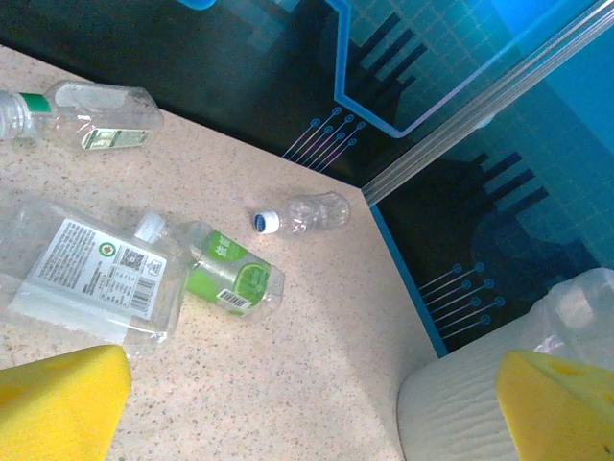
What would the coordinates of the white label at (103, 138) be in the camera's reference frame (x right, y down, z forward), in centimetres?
(-21.2, -9.5, 38.5)

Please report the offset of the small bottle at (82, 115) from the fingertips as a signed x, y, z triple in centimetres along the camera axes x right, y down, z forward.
(-21.8, -14.4, 26.3)

